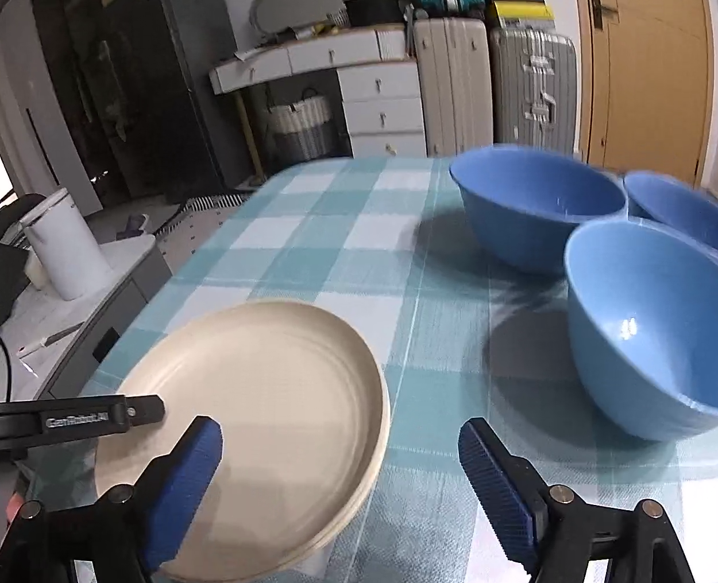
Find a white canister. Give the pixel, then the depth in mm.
(63,244), 524 mm

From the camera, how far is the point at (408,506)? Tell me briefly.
170 mm from the camera.

